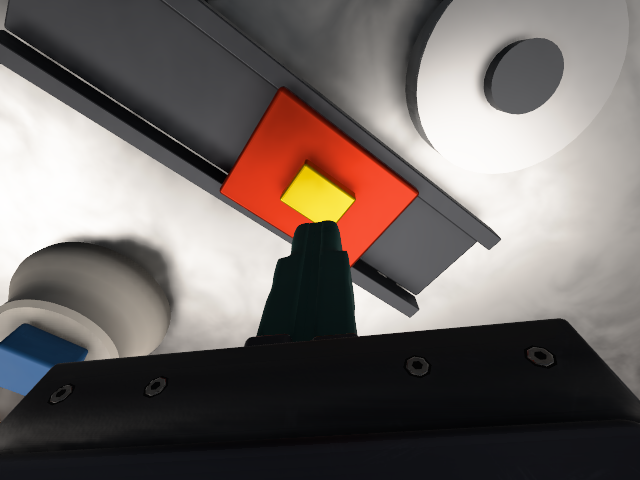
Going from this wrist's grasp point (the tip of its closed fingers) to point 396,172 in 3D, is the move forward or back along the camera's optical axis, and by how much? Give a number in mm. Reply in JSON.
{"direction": "forward", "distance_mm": 53}

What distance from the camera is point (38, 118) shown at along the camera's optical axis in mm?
225

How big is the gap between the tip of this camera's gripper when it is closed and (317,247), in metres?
0.027

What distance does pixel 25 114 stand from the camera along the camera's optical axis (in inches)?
8.82

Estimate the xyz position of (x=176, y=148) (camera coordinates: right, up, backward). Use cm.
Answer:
(-9.7, 6.2, -21.2)

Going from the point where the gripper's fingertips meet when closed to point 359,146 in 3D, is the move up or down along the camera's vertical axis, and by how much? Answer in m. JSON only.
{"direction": "up", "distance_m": 0.058}

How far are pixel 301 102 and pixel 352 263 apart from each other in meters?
0.115

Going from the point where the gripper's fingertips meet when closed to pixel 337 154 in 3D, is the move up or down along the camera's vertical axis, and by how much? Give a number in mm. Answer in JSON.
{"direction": "up", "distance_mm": 53}

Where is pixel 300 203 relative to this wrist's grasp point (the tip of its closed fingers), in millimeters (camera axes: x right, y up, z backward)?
(-12, 23, -46)

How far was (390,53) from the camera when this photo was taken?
19.9 centimetres

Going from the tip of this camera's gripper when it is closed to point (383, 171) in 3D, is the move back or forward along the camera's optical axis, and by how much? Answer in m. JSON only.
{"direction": "forward", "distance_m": 0.047}

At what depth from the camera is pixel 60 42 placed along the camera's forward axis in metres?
0.191

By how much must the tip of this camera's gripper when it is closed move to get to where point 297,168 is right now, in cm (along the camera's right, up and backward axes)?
(-1.4, 4.5, -4.7)

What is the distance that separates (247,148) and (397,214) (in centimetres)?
10.7

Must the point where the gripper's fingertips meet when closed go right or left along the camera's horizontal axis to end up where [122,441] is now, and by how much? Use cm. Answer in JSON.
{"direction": "left", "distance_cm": 3.3}

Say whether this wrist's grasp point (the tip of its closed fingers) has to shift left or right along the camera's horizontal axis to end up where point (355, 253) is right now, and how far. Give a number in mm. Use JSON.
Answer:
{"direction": "right", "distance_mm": 26}

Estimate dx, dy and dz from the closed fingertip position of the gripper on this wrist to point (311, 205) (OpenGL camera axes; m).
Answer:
(-0.005, 0.022, -0.047)

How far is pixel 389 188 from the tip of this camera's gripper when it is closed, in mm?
77

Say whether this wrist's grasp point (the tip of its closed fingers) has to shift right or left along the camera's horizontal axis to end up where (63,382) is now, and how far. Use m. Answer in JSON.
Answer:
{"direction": "left", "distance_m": 0.054}

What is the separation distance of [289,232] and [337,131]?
0.076m
